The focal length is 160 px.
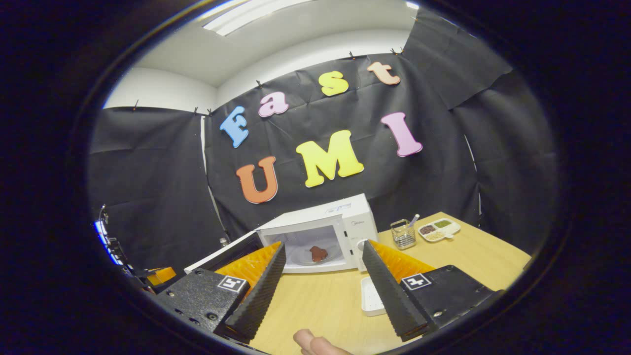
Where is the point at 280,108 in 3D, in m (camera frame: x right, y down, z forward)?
(-0.252, -0.561, 0.973)

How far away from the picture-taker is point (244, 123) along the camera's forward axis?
102.4 cm

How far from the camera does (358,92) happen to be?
0.84 m

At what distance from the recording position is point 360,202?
55.4cm

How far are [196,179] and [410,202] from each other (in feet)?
4.71

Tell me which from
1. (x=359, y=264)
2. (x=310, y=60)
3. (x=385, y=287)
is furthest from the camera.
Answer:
(x=310, y=60)

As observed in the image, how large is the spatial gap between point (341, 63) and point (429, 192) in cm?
116.9

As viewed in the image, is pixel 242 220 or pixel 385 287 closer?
pixel 385 287

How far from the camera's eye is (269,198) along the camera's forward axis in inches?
37.76

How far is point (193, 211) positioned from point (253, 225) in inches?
18.74

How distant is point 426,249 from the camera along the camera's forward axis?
41.5 cm

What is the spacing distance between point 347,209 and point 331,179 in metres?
0.40

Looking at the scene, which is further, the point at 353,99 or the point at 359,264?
the point at 353,99

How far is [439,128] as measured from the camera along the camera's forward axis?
2.272 feet

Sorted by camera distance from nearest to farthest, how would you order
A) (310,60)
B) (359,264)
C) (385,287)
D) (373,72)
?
(385,287) → (359,264) → (373,72) → (310,60)

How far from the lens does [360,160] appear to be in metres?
0.85

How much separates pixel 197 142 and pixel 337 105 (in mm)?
1131

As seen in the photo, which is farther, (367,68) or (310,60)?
(310,60)

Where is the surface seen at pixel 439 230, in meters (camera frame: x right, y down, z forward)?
(0.503, 0.235, 0.476)

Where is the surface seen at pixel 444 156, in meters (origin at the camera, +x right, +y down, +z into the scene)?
(0.737, -0.158, 0.695)

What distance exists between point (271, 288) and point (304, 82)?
4.022ft

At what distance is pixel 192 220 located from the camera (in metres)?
0.83

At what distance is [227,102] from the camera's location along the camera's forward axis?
1.05 metres
